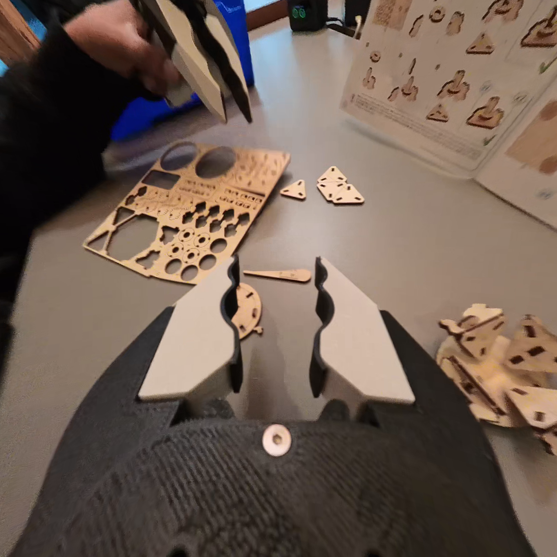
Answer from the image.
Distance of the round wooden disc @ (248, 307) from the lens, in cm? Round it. ~19 centimeters.
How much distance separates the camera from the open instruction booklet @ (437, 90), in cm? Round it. ~21 centimeters.
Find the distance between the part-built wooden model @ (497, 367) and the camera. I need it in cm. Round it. ~14 centimeters.
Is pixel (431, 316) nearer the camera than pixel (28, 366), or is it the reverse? Pixel (431, 316).
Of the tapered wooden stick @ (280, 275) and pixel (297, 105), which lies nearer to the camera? The tapered wooden stick @ (280, 275).
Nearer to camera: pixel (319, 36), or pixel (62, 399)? Pixel (62, 399).
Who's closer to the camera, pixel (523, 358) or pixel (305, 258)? Pixel (523, 358).
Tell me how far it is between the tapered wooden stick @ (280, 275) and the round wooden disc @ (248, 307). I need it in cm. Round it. ~4 centimeters.
